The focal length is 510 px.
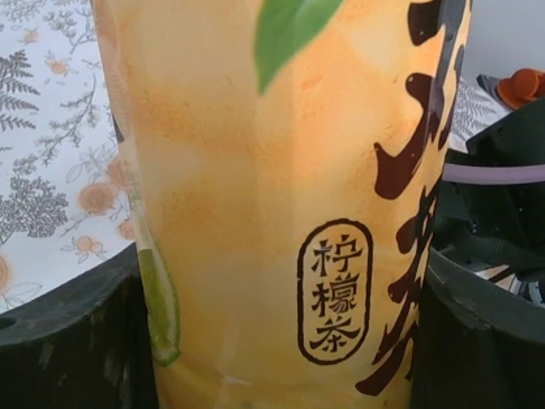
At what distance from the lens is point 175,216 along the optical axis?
0.239 feet

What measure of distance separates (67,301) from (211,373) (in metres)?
0.027

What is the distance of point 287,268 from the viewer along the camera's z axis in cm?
7.3

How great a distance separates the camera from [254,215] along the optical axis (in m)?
0.068

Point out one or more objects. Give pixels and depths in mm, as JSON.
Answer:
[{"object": "bottle", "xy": [286, 179], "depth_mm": 65}]

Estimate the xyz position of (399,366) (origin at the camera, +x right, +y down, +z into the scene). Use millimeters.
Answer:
(23, 29, 95)

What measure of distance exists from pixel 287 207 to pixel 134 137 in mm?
23

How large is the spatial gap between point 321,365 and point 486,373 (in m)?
0.026

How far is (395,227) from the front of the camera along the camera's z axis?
75 mm

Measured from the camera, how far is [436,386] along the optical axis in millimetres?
90

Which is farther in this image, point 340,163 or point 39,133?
point 39,133

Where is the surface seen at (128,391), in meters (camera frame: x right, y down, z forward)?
(-0.025, 0.033, 0.093)

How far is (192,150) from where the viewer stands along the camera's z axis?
66mm

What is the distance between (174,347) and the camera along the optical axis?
90 millimetres

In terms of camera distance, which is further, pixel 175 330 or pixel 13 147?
pixel 13 147

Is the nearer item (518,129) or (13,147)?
(518,129)

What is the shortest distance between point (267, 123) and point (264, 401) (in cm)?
4.9

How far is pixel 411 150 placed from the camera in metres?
0.069
